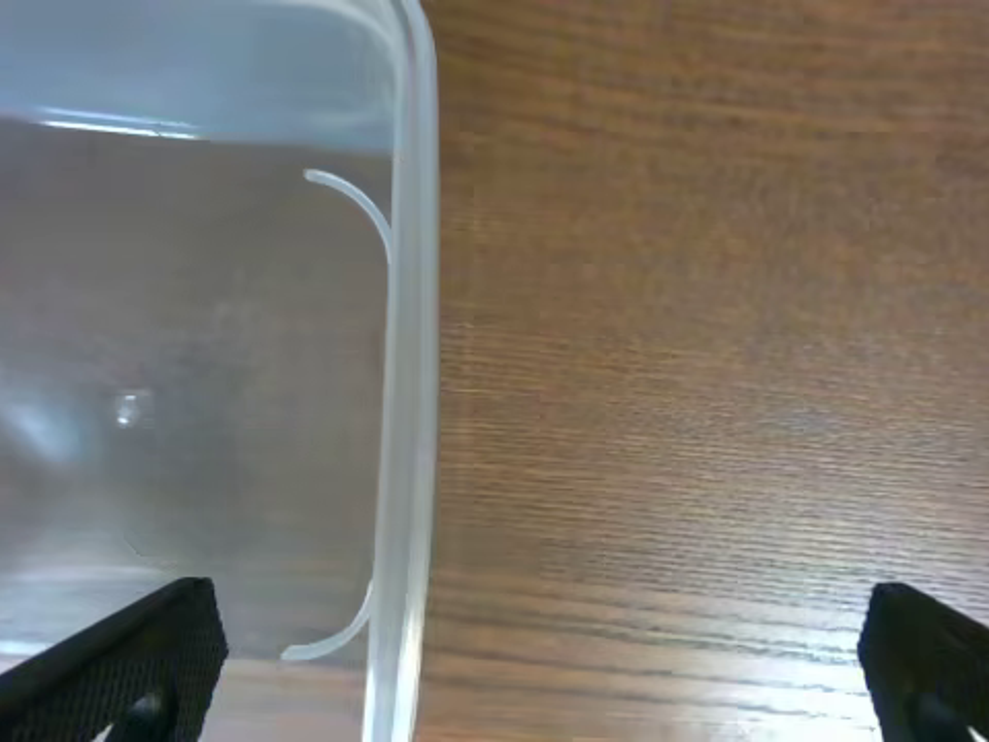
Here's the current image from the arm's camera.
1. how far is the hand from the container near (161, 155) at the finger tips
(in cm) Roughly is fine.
It's 17 cm.
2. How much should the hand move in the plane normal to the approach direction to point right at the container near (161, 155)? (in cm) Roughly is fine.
It's 11 cm left and 5 cm up.
